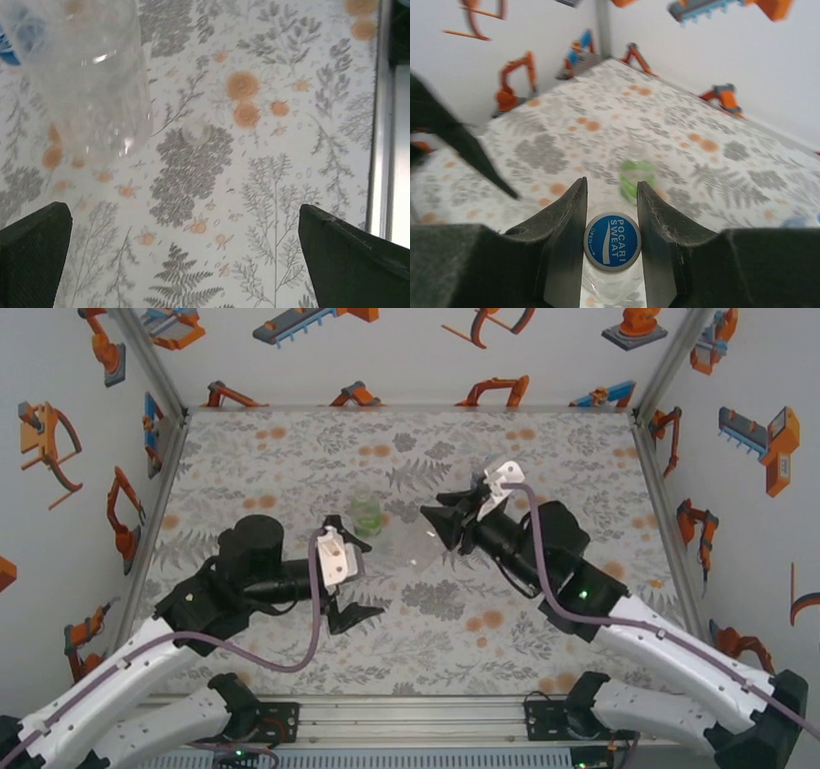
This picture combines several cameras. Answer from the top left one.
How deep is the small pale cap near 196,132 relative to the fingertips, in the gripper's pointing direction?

0.229 meters

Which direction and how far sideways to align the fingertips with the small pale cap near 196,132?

0.015 meters to the right

